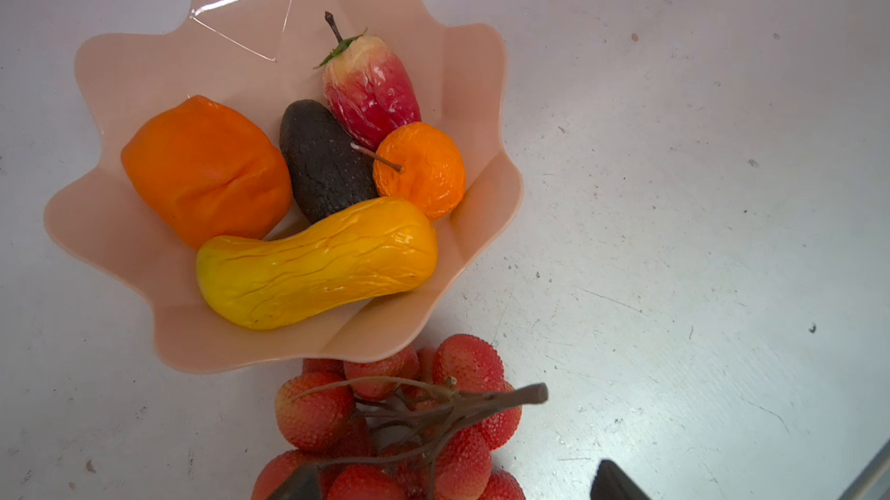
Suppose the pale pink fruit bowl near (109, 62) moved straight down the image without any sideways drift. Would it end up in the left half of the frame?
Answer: yes
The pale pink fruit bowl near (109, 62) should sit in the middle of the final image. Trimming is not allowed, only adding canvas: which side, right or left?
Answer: left
